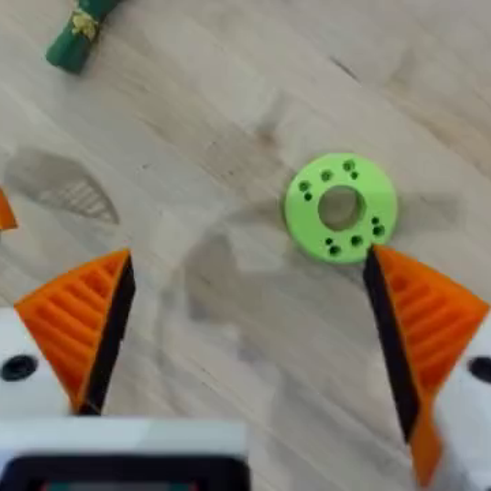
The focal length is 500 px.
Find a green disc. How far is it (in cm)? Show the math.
Position in the image: (340, 206)
Edge pixels: (302, 247), (380, 169)
Size in the image = sqrt((380 - 302)**2 + (247 - 169)**2) = 110 px
True size ~ 8.8 cm
Depth = focal length * true size / size in the image = 500 * 8.8 / 110 = 40.0 cm
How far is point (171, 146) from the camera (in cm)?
42.2
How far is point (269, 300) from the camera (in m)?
0.426
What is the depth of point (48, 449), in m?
0.102
